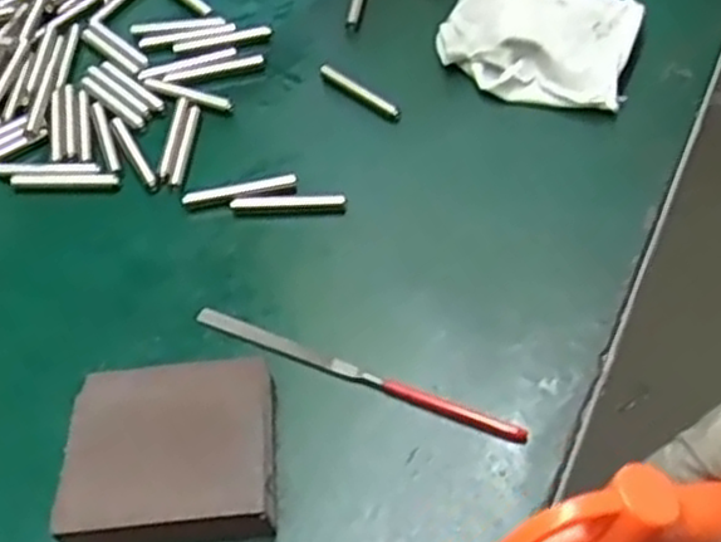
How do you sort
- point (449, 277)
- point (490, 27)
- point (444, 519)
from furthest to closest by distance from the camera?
point (490, 27), point (449, 277), point (444, 519)

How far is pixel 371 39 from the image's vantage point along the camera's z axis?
1.736 feet

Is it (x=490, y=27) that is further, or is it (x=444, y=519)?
(x=490, y=27)

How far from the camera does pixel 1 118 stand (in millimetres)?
508

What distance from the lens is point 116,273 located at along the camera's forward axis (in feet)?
1.425

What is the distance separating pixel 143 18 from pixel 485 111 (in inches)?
8.99

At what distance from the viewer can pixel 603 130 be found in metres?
0.471

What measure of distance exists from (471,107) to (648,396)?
2.795 ft

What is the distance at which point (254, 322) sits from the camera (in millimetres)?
418

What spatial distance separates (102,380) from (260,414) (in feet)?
0.231

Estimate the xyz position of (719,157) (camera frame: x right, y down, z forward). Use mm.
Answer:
(527, -166, 1269)

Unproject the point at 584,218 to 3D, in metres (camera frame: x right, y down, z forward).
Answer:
(0.116, -0.027, 0.449)

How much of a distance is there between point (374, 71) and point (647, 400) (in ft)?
2.863

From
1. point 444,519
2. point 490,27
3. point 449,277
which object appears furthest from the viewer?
point 490,27

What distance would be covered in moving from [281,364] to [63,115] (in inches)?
8.54

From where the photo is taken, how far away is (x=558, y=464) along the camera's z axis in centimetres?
35.6

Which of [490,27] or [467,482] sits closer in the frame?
[467,482]

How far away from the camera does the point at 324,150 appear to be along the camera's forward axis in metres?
0.474

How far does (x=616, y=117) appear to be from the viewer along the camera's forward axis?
47.1 cm

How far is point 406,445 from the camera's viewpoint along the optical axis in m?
0.370

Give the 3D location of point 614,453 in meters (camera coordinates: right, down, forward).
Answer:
(0.355, 0.254, 1.226)

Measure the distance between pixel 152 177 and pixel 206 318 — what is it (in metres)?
0.099
